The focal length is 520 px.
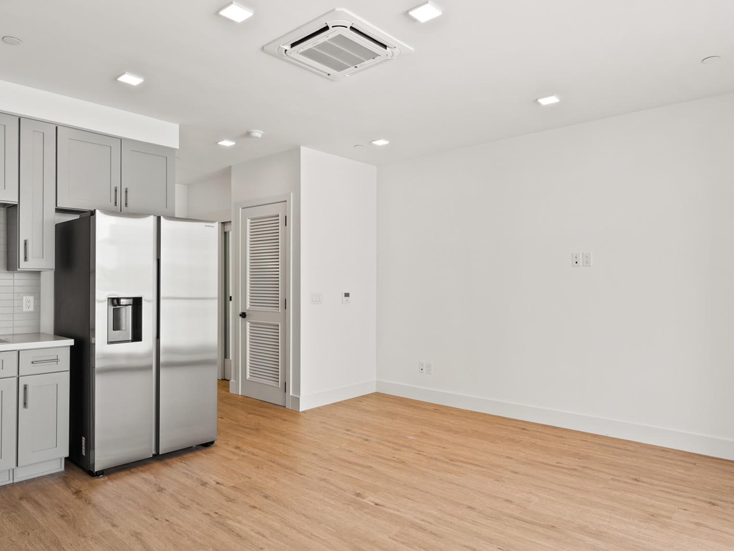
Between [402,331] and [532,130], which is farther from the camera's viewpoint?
[402,331]

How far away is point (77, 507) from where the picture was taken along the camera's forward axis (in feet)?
9.95

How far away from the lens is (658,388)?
424cm

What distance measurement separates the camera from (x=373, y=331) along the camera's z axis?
6.23m

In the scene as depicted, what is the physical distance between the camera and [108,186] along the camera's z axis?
412 centimetres

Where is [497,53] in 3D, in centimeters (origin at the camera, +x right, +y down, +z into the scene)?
(80, -137, 320)

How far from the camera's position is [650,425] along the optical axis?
4.28 meters

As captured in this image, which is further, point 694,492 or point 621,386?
point 621,386

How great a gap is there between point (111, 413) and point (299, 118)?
2732mm

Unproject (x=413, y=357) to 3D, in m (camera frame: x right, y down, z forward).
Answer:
(0.53, 0.94, 5.92)

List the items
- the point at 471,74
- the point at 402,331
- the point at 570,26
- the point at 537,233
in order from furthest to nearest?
the point at 402,331 > the point at 537,233 > the point at 471,74 > the point at 570,26

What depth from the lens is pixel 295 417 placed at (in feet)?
16.6

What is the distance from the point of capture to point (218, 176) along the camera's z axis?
6690 mm

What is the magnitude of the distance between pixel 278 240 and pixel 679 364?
3868mm

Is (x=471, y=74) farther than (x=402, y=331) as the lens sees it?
No

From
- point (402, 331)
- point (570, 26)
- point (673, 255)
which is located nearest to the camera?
point (570, 26)

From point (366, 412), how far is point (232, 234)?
2.56m

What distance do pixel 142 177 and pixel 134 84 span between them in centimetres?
93

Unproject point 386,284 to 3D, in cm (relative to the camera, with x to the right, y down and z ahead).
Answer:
(24, 10, 617)

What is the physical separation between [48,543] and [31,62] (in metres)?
2.83

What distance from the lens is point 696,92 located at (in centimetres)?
390

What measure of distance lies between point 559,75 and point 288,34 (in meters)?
1.88

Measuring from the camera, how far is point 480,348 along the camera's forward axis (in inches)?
211
